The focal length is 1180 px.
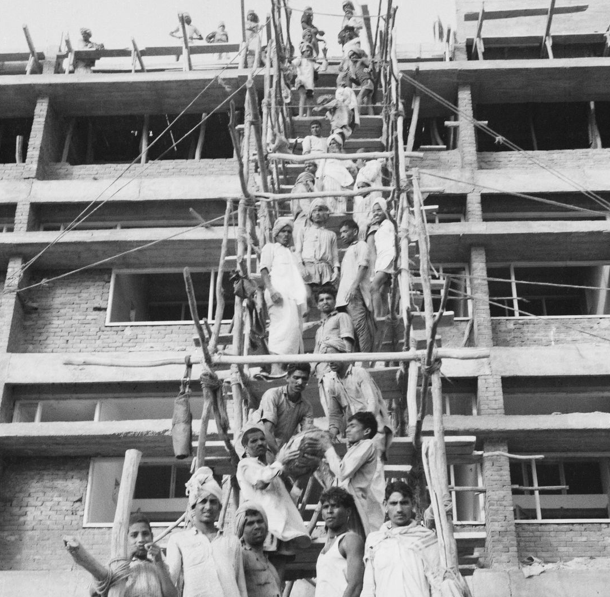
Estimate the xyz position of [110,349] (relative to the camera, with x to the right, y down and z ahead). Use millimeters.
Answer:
(-2724, 716, 16521)

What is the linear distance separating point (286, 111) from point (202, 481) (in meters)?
9.37

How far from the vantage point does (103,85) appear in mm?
18641

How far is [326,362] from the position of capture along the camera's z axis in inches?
438

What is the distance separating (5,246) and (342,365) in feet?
24.9

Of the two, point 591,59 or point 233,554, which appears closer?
point 233,554

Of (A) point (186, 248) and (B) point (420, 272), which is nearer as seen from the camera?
(B) point (420, 272)

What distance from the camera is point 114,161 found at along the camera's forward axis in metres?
19.9

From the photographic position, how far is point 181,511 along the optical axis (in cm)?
1536

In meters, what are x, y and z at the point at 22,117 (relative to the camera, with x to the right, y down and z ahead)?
(-4.65, -2.98, 19.35)

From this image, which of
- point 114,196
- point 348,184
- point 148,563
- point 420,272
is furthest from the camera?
point 114,196

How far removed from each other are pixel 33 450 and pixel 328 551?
24.7 ft

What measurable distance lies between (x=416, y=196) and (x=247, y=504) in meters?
5.45

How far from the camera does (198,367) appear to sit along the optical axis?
15.5 m

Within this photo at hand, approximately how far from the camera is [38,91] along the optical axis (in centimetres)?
1877

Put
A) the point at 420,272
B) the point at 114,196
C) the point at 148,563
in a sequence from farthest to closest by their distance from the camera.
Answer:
the point at 114,196
the point at 420,272
the point at 148,563

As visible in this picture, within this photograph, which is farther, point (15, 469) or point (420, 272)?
point (15, 469)

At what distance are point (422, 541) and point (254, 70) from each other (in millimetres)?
10186

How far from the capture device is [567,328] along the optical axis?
53.4 feet

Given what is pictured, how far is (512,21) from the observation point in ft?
65.6

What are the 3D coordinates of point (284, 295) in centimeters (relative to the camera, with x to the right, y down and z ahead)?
(-21, -3, 1228)

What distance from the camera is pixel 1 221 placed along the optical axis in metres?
18.3

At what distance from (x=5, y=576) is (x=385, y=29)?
975 cm
